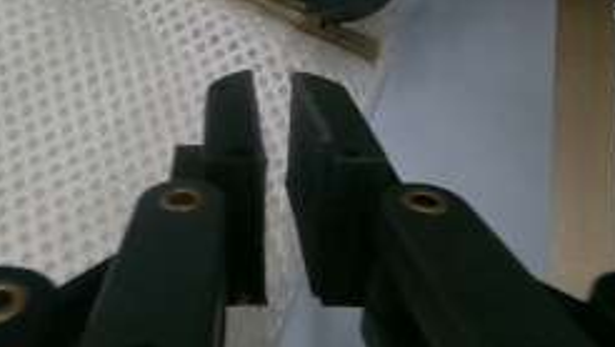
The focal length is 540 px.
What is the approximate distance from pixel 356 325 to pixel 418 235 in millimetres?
70

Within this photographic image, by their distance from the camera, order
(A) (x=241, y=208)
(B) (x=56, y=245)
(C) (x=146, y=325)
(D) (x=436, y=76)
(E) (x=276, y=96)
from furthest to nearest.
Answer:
(D) (x=436, y=76), (E) (x=276, y=96), (B) (x=56, y=245), (A) (x=241, y=208), (C) (x=146, y=325)

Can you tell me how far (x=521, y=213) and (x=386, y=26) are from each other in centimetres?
6.2

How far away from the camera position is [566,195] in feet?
0.55

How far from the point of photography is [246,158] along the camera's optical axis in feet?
0.21

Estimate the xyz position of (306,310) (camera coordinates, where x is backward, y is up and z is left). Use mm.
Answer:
(-121, -30, 1)

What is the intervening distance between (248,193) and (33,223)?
0.07 metres

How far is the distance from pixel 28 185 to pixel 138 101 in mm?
31

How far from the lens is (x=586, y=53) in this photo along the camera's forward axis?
0.650 ft

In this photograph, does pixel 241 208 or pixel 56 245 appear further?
pixel 56 245

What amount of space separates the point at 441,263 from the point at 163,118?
88mm

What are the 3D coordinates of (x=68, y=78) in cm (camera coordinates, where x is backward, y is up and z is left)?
(-12.2, 2.2, 5.7)

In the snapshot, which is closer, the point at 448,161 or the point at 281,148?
the point at 281,148

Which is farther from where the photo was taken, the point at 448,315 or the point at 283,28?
the point at 283,28

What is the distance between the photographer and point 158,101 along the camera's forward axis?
12.6 centimetres

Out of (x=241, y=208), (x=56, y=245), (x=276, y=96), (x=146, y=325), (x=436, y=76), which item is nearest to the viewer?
(x=146, y=325)

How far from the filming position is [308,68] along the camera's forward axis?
13.8cm

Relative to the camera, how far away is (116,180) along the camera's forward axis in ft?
0.38

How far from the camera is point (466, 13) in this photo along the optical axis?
0.17 m

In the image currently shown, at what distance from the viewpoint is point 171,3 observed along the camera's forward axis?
13.5 centimetres

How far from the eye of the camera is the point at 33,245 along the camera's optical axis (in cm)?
10.6

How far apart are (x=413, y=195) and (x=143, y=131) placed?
78mm

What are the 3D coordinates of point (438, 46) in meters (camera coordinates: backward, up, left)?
(-0.163, 0.038, -0.038)
